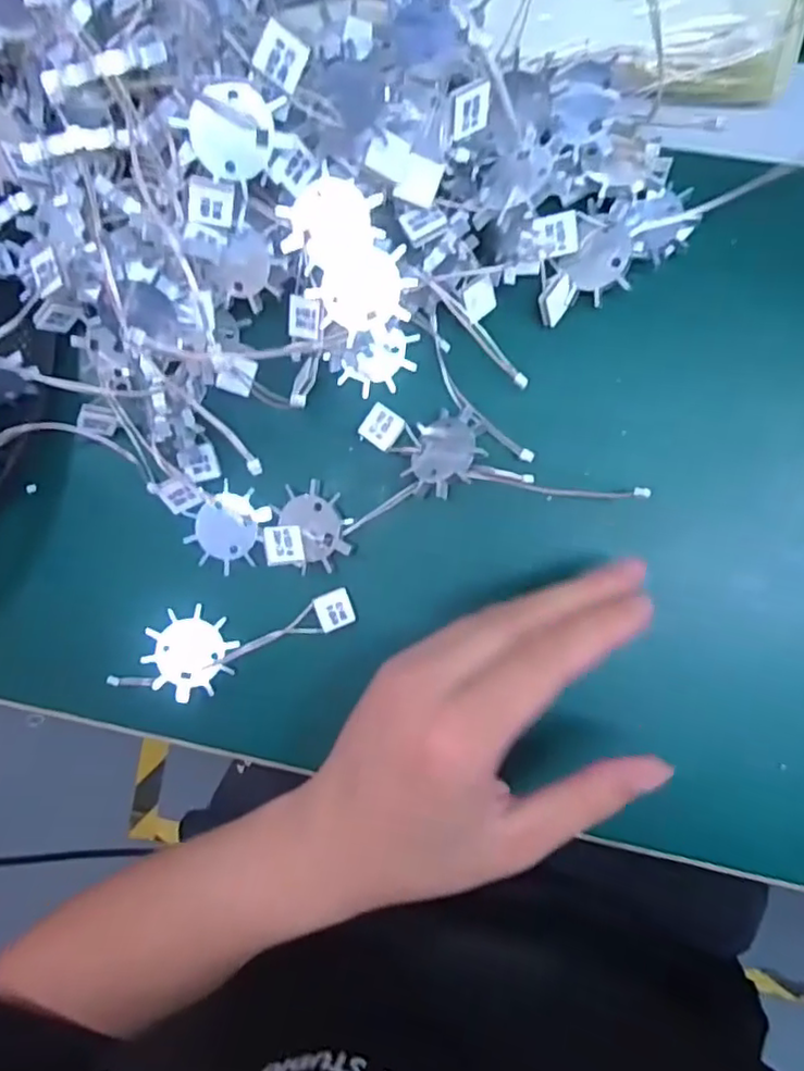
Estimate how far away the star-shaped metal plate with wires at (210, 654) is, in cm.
30.1
